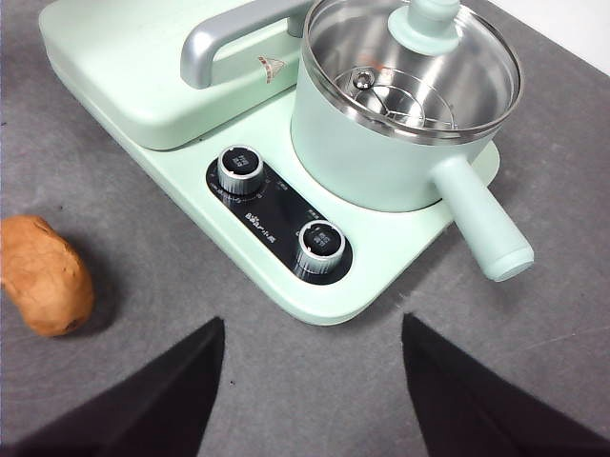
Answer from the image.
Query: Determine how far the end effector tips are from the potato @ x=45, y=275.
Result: About 9.2 inches.
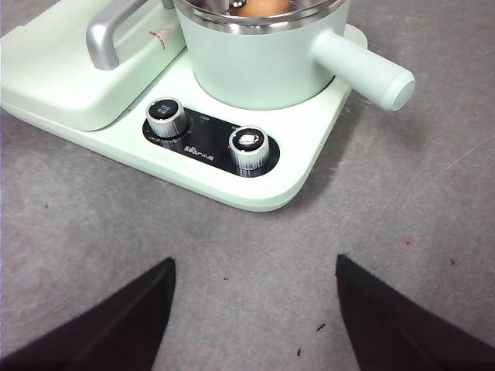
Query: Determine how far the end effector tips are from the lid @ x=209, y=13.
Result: About 8.6 inches.
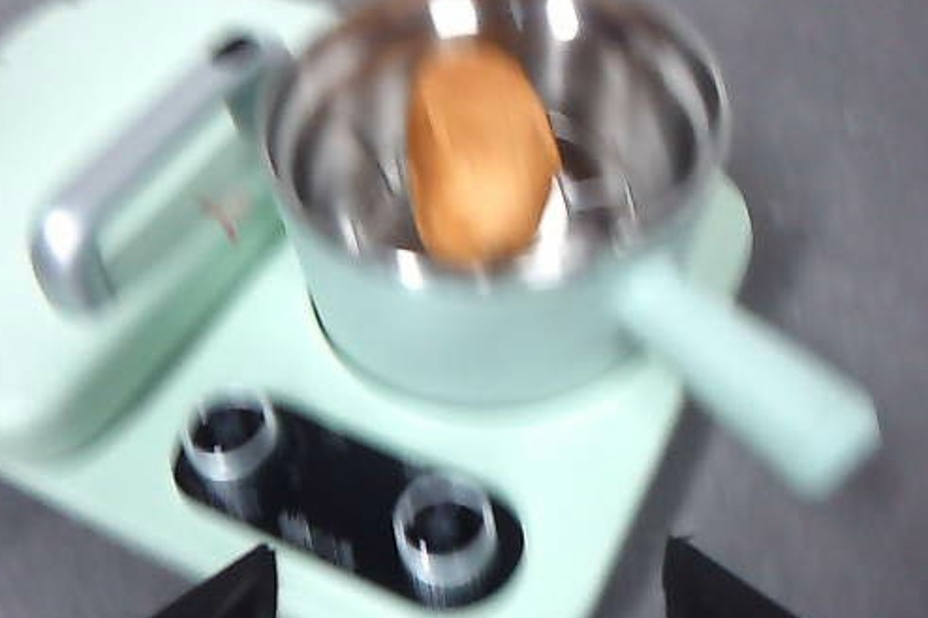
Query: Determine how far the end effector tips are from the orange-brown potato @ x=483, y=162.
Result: About 7.3 inches.
